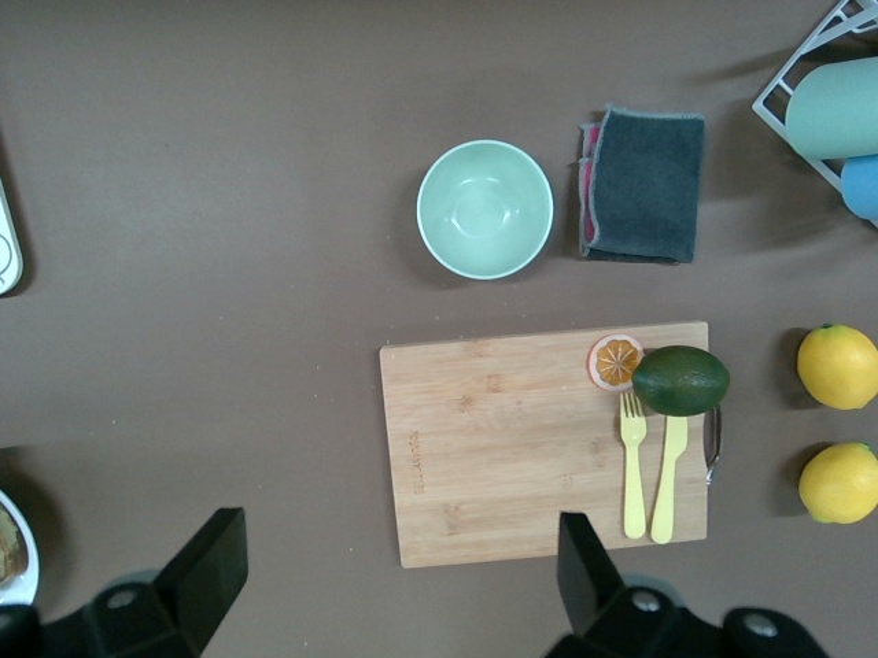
(1) To grasp the grey cloth, what opening width is needed? A rough figure will do.
Solution: 11 centimeters
(2) Test: the pale green bowl width greater than 20 centimeters? Return a boolean.
Solution: false
